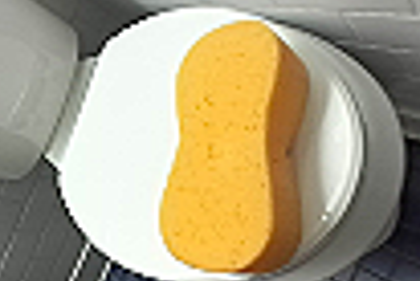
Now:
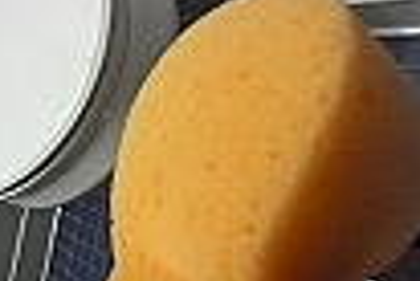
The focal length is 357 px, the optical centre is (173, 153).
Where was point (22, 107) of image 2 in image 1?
hidden
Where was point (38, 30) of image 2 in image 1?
hidden
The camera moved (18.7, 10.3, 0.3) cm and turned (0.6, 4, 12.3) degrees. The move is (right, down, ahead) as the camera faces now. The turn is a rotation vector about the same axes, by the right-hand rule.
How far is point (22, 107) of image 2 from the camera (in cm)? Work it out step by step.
Match in image 1: hidden, so can't triangulate
Depth ≈ 39.1 cm
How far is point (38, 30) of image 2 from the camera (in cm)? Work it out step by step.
Match in image 1: hidden, so can't triangulate
Depth ≈ 38.4 cm
